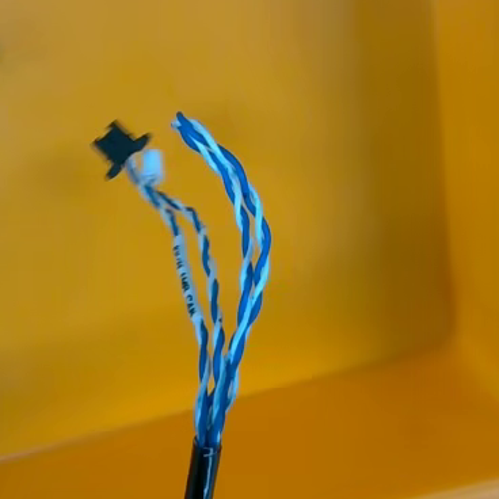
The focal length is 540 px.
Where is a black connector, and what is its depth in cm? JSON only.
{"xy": [121, 145], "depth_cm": 17.6}
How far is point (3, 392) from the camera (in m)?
0.22
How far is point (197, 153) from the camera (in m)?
0.18
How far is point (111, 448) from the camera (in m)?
0.22
